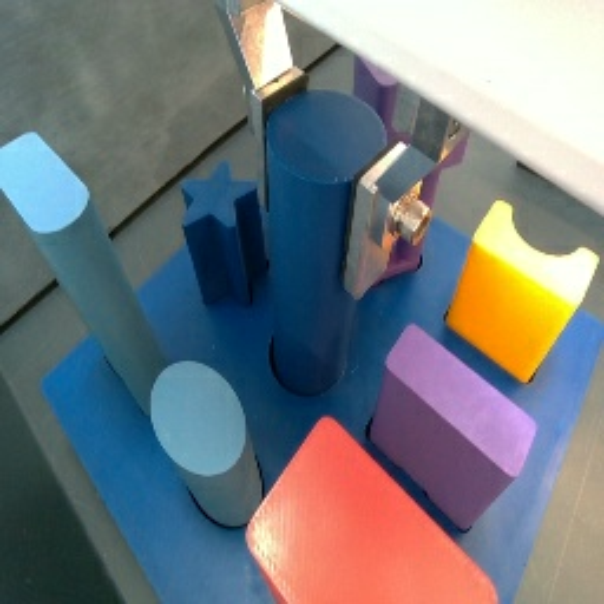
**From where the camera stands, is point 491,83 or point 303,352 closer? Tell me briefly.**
Going with point 491,83.

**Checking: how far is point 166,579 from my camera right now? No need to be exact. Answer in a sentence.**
Point 166,579 sits about 6 inches away.

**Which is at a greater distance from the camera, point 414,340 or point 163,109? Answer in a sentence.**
It would be point 163,109.

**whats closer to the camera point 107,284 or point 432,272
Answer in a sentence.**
Pretty sure it's point 107,284.

